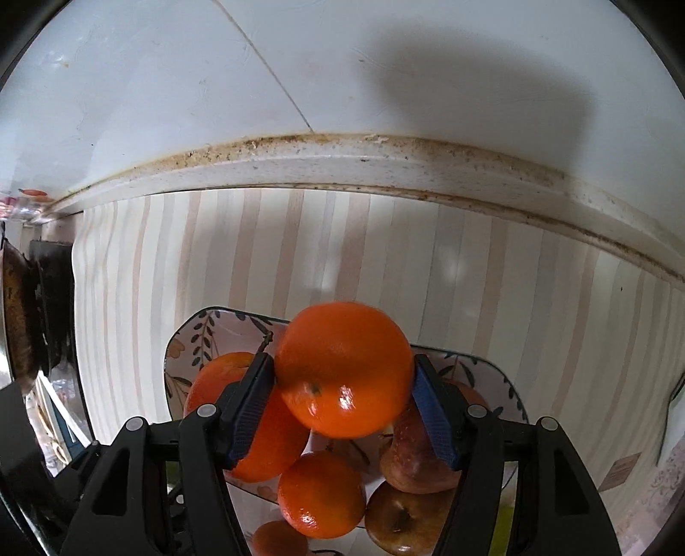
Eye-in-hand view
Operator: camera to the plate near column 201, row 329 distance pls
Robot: 17.6 cm
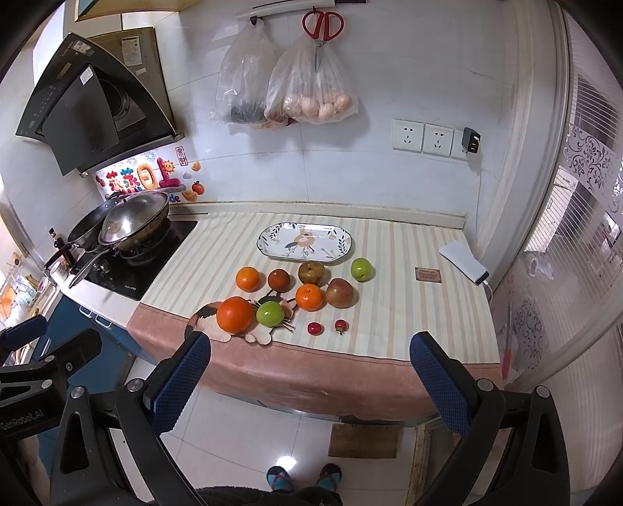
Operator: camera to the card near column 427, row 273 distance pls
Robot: 60.7 cm
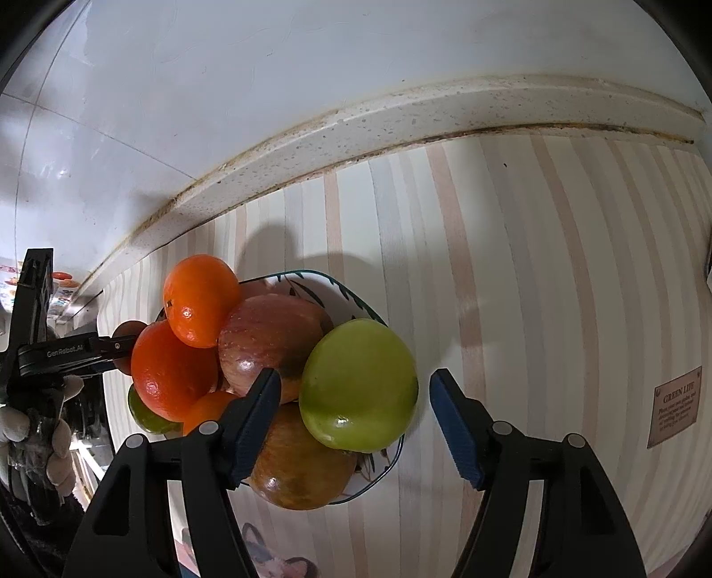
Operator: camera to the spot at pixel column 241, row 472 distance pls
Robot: 6.7 cm
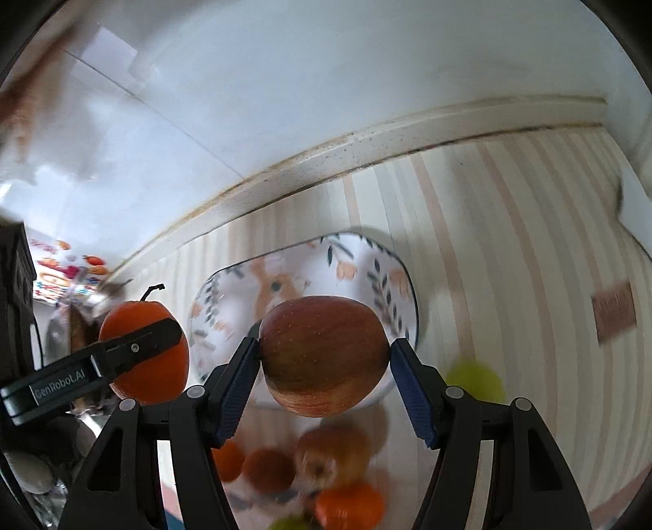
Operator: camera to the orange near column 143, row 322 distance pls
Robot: 12.7 cm
